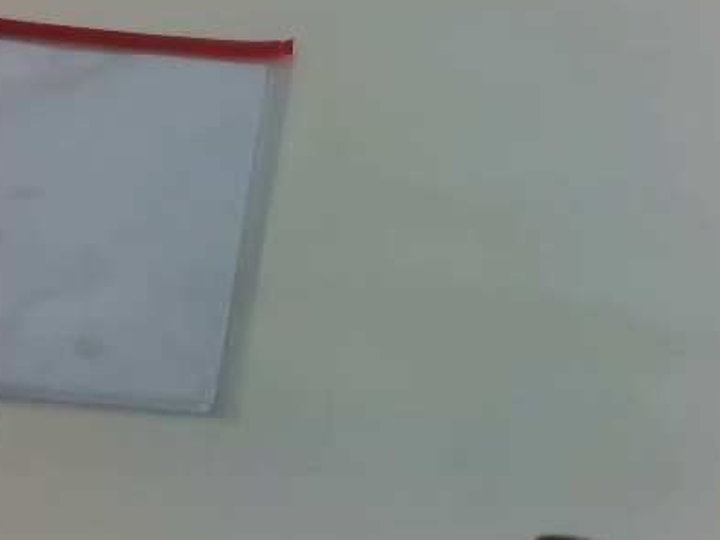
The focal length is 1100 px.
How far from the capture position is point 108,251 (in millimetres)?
560

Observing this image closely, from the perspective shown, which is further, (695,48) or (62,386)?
(695,48)

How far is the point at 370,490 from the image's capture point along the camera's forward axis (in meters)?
0.493

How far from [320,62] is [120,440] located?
0.825ft

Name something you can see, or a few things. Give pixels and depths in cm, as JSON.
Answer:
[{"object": "bag", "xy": [31, 211], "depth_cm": 57.2}]

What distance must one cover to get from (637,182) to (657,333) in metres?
0.094

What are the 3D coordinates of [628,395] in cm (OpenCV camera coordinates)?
(12.8, 6.0, 52.3)

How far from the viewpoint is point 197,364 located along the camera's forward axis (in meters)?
0.526

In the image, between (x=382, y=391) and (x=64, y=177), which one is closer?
(x=382, y=391)

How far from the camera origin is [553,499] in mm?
492

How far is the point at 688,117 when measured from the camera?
0.620 meters

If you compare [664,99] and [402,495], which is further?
[664,99]

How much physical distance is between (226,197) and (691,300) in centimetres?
24.4

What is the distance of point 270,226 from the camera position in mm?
572

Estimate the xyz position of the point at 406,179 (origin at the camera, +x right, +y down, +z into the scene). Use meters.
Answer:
(0.025, -0.049, 0.591)

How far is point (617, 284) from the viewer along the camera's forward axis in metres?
0.558

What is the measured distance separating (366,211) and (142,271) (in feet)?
0.388

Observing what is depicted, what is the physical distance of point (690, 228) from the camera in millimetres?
578
